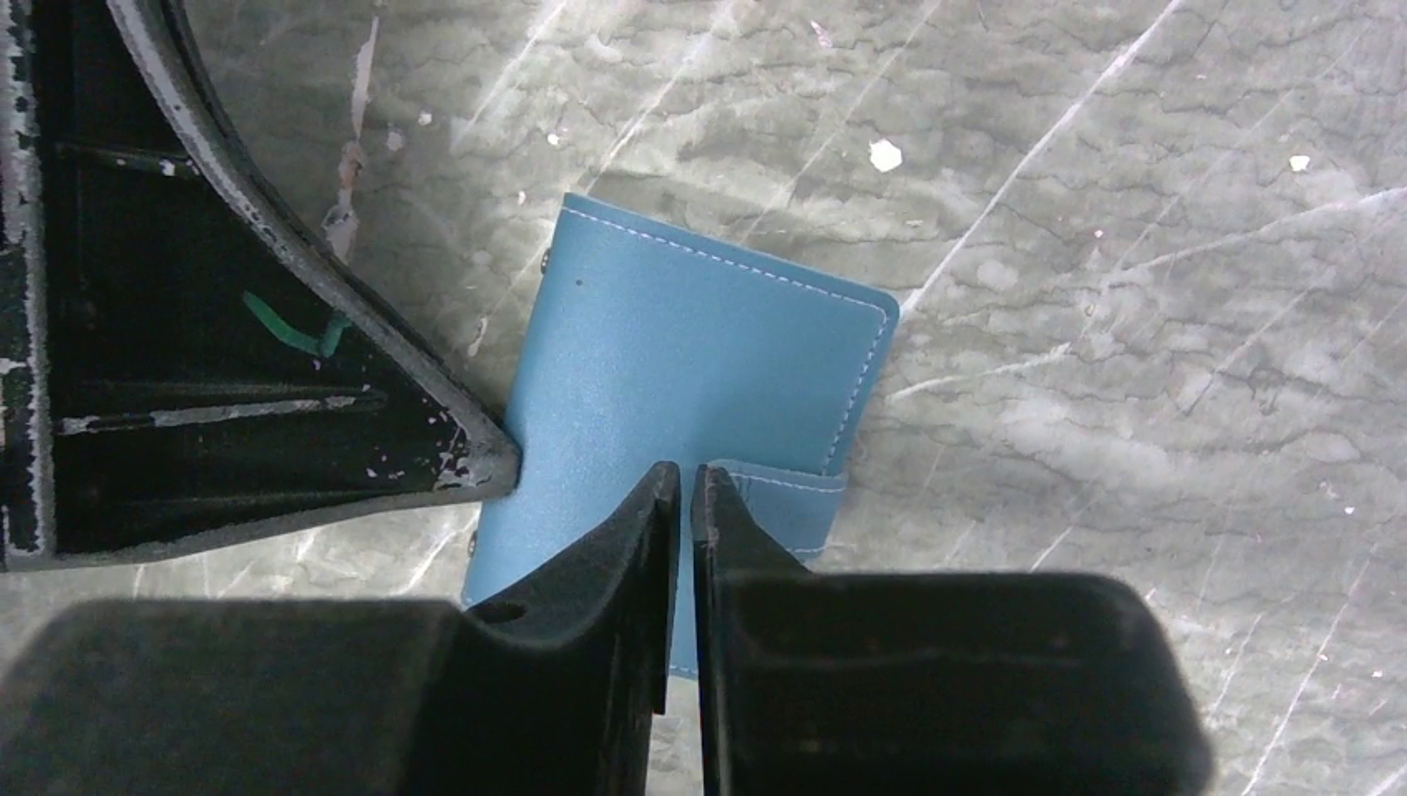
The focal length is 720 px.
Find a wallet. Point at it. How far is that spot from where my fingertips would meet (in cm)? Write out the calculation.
Where the fingertips would meet: pixel (688, 485), depth ~ 14.9 cm
Wallet: pixel (705, 349), depth ~ 16.0 cm
Ahead = object depth - fingertip depth = 16.0 - 14.9 = 1.1 cm
Right of the fingertips ~ 0.3 cm
Down from the fingertips ~ -2.9 cm
Straight-line distance = sqrt(ahead**2 + right**2 + down**2) = sqrt(1.1**2 + 0.3**2 + (-2.9)**2) = 3.1 cm
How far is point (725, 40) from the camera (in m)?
0.158
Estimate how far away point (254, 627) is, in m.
0.034
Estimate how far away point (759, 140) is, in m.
0.164
